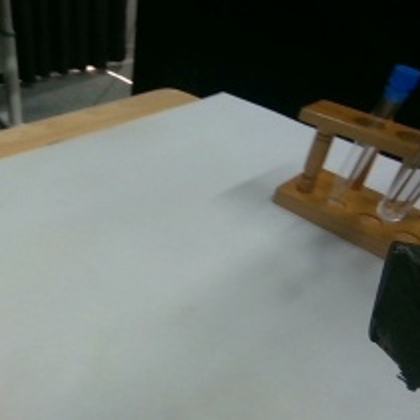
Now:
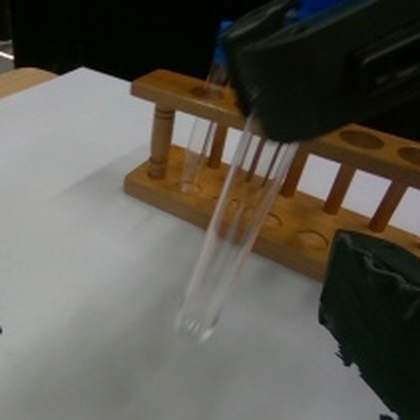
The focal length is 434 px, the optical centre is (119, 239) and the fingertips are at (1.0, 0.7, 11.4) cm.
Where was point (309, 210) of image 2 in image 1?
out of view
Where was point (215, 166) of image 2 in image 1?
[359, 188]
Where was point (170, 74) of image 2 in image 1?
[334, 105]
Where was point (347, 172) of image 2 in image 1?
out of view
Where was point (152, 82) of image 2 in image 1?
[319, 110]
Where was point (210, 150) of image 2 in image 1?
[359, 172]
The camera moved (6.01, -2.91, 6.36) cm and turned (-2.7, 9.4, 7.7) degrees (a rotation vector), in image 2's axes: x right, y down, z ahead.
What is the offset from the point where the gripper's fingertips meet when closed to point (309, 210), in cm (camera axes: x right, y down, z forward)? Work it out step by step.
Same point in image 1: out of view, so can't triangulate
Depth by eye ≈ 30.0 cm
Right of the camera = (x - centre x) * depth / focal length = (309 - 119) * 30.0 / 434 = 13.1 cm
Down from the camera = (y - centre y) * depth / focal length = (210 - 239) * 30.0 / 434 = -2.0 cm
Offset = (right, down, depth) - fingertips = (13.1, -2.0, 30.0) - (1.0, 0.7, 11.4) = (12.1, -2.7, 18.6) cm
Between the fingers? no
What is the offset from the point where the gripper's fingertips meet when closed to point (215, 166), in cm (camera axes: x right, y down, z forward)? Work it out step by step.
Same point in image 1: (359, 188)
Lens distortion: small
Without the rotation = (359, 188) rotated by (2.7, -9.4, -7.7) degrees = (265, 146)
Shift in x = 265 - 215 = 50 px
Pixels from centre = 265 - 119 = 146 px
Depth = (focal length * move right - pixels from centre * move ahead) / shift = (434 * 6.01 - 146 * 6.36) / 50 = (2608.34 - 928.56) / 50 = 1679.78 / 50 = 33.6 cm
Right of the camera = (x - centre x) * depth / focal length = (215 - 119) * 33.6 / 434 = 7.4 cm
Down from the camera = (y - centre y) * depth / focal length = (166 - 239) * 33.6 / 434 = -5.7 cm
Offset = (right, down, depth) - fingertips = (7.4, -5.7, 33.6) - (1.0, 0.7, 11.4) = (6.4, -6.4, 22.2) cm
Between the fingers? no
